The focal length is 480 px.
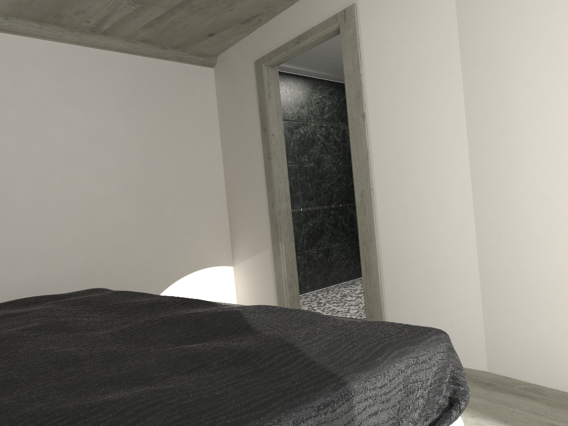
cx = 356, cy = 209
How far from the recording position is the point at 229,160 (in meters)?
5.18

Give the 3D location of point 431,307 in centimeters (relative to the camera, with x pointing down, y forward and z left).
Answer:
(65, 321, -50)

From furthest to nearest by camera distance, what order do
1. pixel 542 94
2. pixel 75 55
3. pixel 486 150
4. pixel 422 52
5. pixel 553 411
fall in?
pixel 75 55 → pixel 422 52 → pixel 486 150 → pixel 542 94 → pixel 553 411

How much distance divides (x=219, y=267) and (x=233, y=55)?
220 centimetres

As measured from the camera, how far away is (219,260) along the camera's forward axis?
5.20 meters

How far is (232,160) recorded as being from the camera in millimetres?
5119

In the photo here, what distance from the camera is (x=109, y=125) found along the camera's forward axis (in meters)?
4.40

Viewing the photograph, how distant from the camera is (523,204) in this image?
2703 millimetres

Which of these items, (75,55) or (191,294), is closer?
(75,55)

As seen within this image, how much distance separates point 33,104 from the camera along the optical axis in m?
3.95

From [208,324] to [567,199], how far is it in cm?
189

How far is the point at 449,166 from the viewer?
3.05 meters

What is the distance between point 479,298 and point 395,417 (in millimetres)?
2065

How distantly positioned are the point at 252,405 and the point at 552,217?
213cm

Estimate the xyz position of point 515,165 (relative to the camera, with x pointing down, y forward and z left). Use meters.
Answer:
(-0.25, 2.72, -0.89)

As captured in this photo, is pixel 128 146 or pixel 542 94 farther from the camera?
pixel 128 146

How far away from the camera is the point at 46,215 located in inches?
157

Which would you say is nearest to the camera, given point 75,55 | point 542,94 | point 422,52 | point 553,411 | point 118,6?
point 553,411

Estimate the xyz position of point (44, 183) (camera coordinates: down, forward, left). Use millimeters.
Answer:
(-209, 3980, 2562)

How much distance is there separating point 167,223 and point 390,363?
4.19 metres

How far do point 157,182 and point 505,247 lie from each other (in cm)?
342

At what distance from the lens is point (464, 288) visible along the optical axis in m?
3.04

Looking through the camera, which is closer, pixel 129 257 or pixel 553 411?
pixel 553 411
